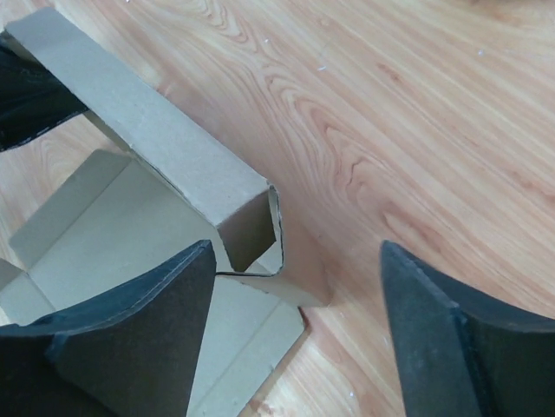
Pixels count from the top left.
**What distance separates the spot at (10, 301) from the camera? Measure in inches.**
13.2

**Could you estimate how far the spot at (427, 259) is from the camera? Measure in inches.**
9.7

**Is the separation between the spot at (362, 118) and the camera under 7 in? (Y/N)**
N.

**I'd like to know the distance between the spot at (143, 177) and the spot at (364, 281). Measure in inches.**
8.3

